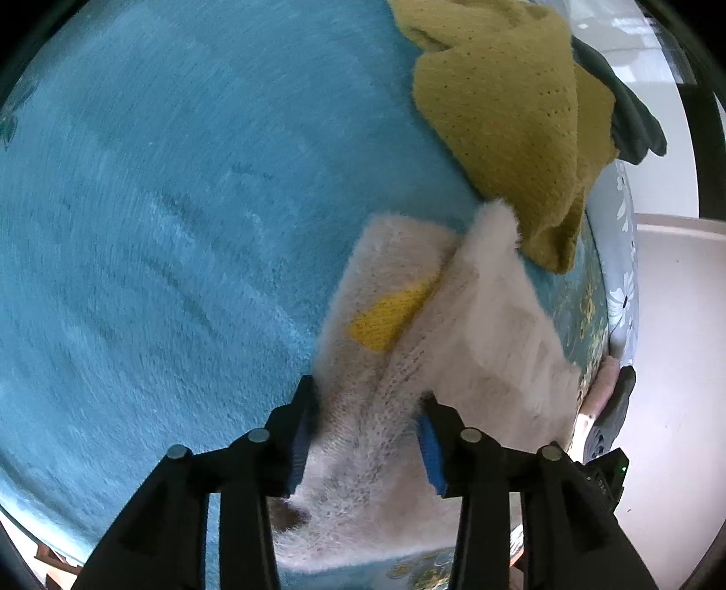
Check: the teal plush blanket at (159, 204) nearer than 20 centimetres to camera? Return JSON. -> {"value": true}
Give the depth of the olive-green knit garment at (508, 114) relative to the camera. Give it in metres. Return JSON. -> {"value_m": 0.124}
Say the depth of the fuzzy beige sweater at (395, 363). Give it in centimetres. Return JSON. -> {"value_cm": 11.9}
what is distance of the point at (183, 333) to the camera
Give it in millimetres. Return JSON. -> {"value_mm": 108}
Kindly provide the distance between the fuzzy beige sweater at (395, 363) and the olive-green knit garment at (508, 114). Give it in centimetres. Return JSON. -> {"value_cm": 16.7}
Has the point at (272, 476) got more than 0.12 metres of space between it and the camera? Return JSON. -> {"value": false}
